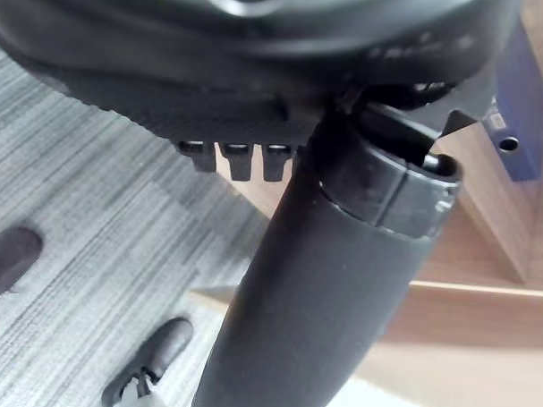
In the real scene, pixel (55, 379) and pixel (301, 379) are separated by 605 millimetres, point to point.
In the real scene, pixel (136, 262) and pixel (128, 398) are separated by 243 millimetres, point to point.
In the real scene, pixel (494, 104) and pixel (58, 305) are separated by 748 millimetres, point to point.
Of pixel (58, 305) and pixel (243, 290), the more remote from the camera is pixel (58, 305).
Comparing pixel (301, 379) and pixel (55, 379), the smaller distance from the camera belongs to pixel (301, 379).
